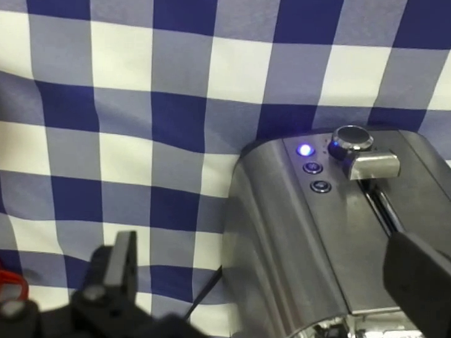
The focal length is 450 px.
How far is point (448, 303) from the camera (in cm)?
12.7
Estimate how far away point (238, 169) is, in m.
0.330
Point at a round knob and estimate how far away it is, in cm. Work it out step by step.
Location: (353, 139)
Edges: (328, 148), (368, 132)
Apparent size = sqrt((368 - 328)**2 + (148 - 132)**2) = 43 px
True size ~ 2.6 cm
Depth = focal length * true size / apparent size = 450 * 2.6 / 43 = 27.2 cm
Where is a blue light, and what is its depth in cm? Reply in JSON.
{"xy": [303, 150], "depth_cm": 30.1}
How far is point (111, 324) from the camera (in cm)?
10.4
